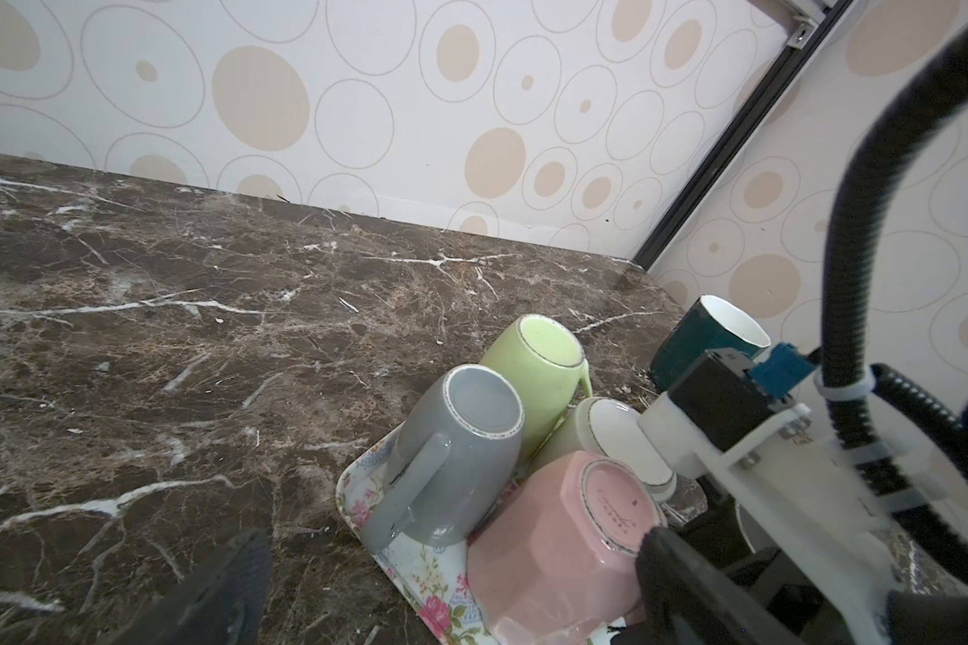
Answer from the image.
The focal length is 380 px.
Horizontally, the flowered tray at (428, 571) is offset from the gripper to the left.
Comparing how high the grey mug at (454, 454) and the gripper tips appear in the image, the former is higher.
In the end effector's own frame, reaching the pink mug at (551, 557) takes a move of 0.051 meters right, 0.088 meters down and 0.060 meters forward.
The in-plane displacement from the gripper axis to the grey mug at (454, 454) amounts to 0.003 meters right and 0.059 meters down.
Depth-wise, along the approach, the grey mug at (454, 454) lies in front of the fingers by 0.097 meters.
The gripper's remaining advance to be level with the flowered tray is 0.095 meters.
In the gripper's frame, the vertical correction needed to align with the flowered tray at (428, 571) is 0.151 meters down.
